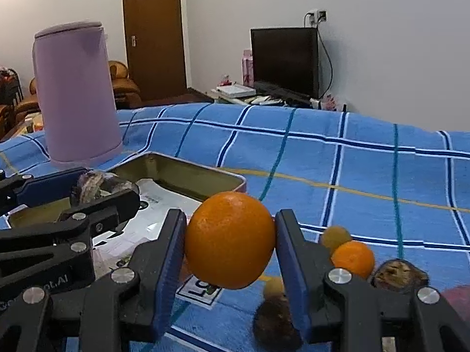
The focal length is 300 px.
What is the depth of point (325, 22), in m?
1.727
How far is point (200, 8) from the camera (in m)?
3.649
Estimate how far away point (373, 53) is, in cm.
143.9
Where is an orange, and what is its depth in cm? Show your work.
Location: (228, 246)
Opposite edges: (188, 224), (271, 255)
Size in pixels = sqrt((271 - 188)^2 + (255 - 224)^2) = 89 px
Physical size ≈ 3.4 cm
Distance from the camera = focal length * physical size / size in pixels = 300 * 3.4 / 89 = 11.5 cm
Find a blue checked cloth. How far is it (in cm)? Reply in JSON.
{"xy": [446, 201], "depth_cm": 28.7}
